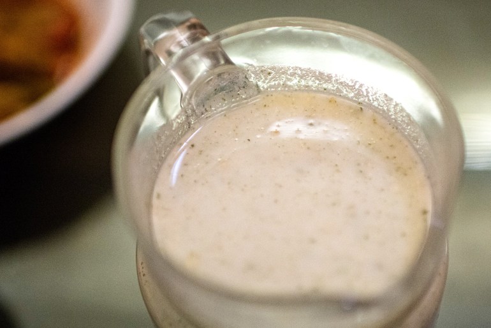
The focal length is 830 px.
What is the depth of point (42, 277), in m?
0.233
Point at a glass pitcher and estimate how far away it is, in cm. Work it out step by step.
Location: (235, 83)
Edges: (146, 78), (447, 254)
Apparent span = √((447 - 146)² + (254 - 78)²) = 349 px
Actual span ≈ 9.2 cm
Distance from the camera = focal length × actual span / apparent span = 830 × 9.2 / 349 = 21.9 cm
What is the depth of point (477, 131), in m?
0.256
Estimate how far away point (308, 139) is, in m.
0.228
